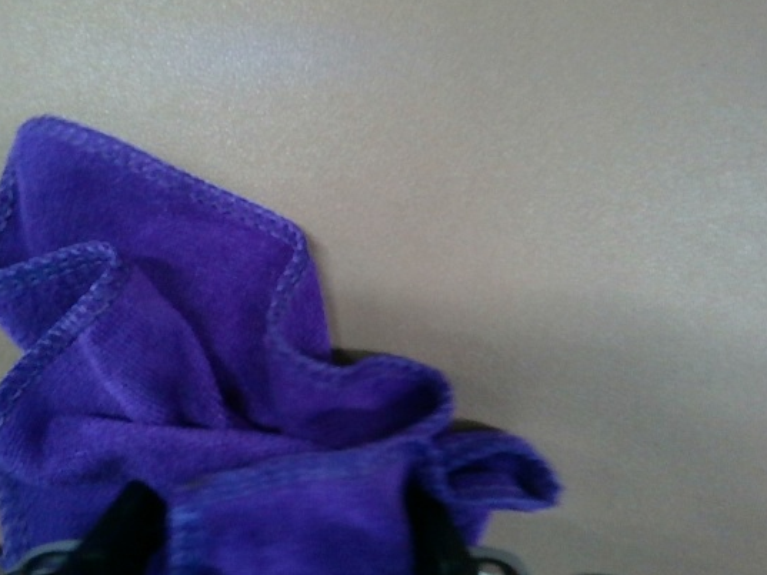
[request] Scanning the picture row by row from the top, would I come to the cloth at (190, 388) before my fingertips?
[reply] yes
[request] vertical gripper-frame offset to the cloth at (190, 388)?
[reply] 0.042 m up
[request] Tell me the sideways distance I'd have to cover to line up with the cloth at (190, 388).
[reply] 0.021 m left
